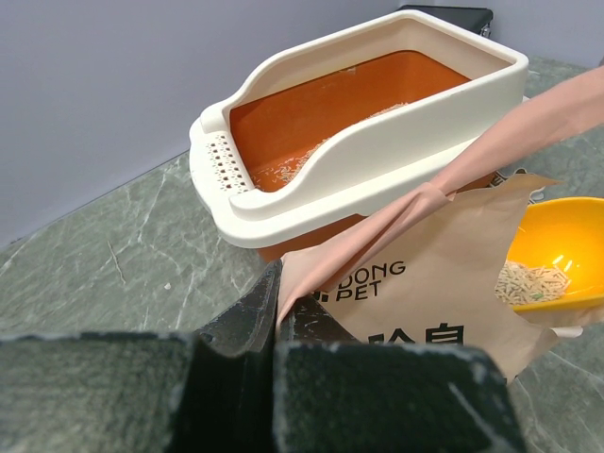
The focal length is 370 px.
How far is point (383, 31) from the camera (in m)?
0.526
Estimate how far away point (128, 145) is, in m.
0.649
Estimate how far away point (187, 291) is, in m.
0.466
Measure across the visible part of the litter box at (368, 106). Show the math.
Real size ≈ 36.9 cm
Edge pixels: (204, 204), (485, 38)
Size in the image = √((485 − 204)² + (204 − 38)²) = 326 px
